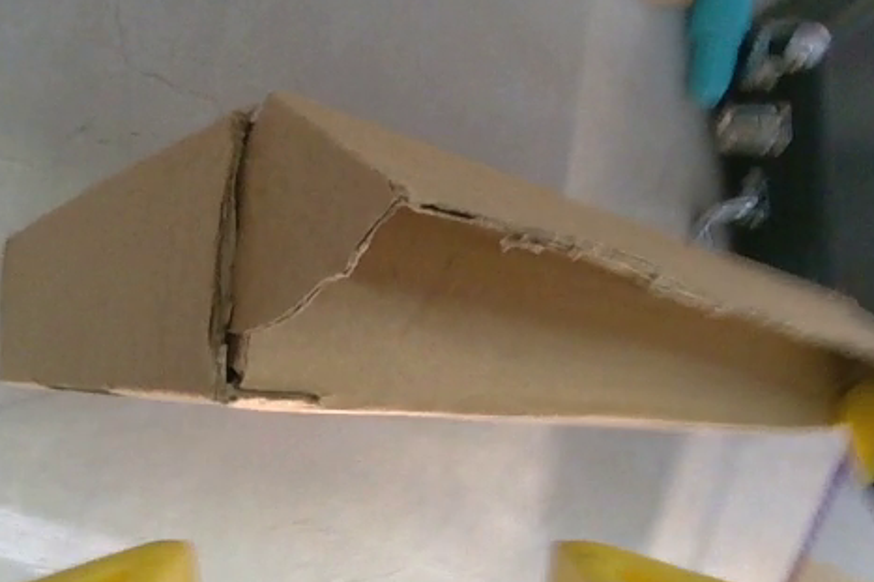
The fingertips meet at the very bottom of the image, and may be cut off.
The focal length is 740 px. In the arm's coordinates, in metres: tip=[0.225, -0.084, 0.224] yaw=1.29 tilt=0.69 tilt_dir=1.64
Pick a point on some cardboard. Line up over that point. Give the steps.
Cardboard: pixel (300, 257)
Spot straight below the gripper: (95, 366)
Gap right in the image: about 0.008 m
Gap up in the image: about 0.036 m
Image right, in the arm's axes = (cos(yaw), sin(yaw)) = (cos(1.29), sin(1.29)) = (0.277, 0.961)
Image up, in the arm's axes = (-sin(yaw), cos(yaw)) = (-0.961, 0.277)
Move = gap right * image right + gap up * image up = 0.008 * (0.277, 0.961) + 0.036 * (-0.961, 0.277) = (-0.032, 0.018) m
Goal = tip + move = (0.225, -0.084) + (-0.032, 0.018) = (0.193, -0.066) m
Distance to move = sqrt((-0.032)^2 + 0.018^2) = 0.037 m
Lined up to begin with (within 0.02 m)? 0.037 >= 0.02, so no
